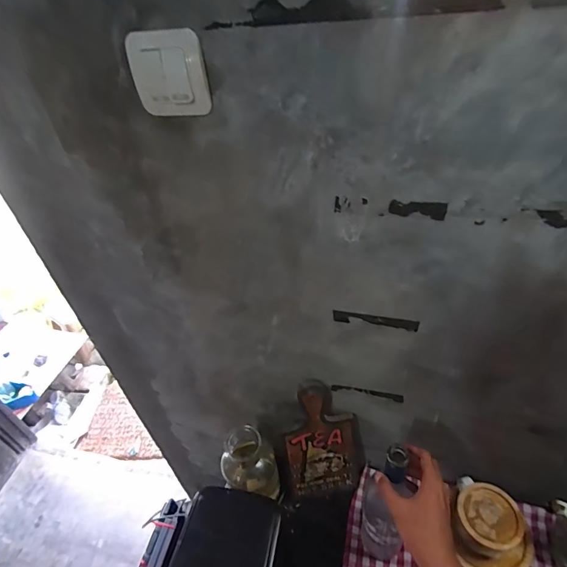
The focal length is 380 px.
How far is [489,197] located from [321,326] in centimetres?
29.3

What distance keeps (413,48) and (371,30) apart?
0.040 meters

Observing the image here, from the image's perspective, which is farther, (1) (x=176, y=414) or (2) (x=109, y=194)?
(1) (x=176, y=414)

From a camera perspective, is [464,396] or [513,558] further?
[513,558]

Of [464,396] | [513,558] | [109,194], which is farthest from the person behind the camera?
[513,558]

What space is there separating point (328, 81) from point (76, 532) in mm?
1770

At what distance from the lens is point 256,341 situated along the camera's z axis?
2.153 feet

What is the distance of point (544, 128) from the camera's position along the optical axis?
1.147ft

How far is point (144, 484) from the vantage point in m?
1.598

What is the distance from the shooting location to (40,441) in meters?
1.908

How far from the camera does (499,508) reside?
0.661 m

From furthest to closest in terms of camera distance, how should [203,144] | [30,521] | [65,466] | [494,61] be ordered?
[65,466] > [30,521] > [203,144] > [494,61]

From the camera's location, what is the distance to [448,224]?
43.5 centimetres

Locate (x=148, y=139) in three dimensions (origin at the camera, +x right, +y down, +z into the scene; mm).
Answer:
(-160, -172, 457)

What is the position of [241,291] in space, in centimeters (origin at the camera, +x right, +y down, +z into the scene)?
(-6.5, 1.2, 59.2)

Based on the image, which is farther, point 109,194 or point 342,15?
point 109,194

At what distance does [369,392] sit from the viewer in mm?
678

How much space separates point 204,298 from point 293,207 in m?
0.249

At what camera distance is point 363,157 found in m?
0.409

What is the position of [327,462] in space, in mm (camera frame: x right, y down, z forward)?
(87, 355, 759)

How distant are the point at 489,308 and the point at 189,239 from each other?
41.6 cm

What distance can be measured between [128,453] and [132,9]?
2035mm

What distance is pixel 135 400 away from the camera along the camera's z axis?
941 millimetres
